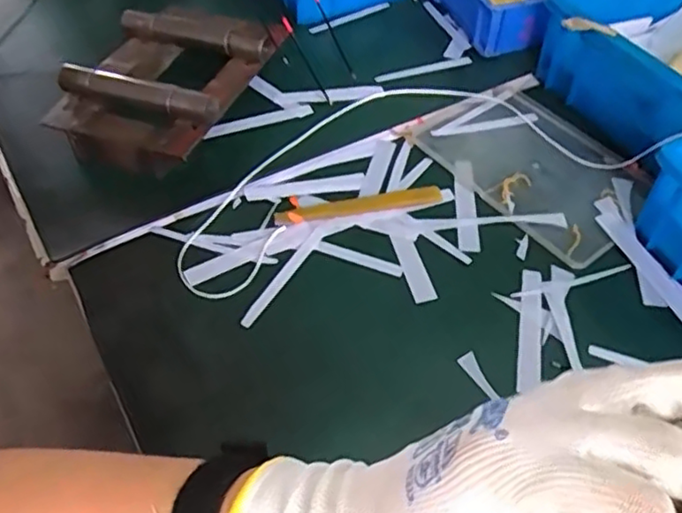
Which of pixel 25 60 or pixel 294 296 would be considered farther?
pixel 25 60

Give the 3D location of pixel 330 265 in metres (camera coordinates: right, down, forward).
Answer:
(-0.007, 0.007, 0.465)

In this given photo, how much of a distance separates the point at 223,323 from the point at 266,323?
0.029m

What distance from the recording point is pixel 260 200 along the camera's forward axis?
1.646 ft

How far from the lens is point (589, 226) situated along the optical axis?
1.600ft

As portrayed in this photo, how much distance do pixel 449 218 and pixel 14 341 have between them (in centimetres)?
117.5

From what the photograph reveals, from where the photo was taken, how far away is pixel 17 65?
2.026 ft

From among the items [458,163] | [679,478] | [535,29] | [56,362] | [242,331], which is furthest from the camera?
[56,362]

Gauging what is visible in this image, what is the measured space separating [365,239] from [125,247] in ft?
0.582

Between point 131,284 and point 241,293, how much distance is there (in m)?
0.076

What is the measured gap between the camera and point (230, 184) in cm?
49.9

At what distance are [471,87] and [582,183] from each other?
0.147 m

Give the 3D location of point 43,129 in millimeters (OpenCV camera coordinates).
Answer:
(-234, -100, 508)

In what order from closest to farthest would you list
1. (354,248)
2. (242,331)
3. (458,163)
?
(242,331), (354,248), (458,163)

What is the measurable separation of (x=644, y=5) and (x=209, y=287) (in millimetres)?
482

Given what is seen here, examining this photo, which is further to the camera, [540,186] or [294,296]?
[540,186]

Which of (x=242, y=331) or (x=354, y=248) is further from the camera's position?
(x=354, y=248)

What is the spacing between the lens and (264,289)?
0.453 metres

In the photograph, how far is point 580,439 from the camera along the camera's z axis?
0.608 feet

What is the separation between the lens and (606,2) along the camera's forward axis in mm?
589

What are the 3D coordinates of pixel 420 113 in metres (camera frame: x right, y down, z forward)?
(0.070, -0.126, 0.571)

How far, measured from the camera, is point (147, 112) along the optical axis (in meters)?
0.509

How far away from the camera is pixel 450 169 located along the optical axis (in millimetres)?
528
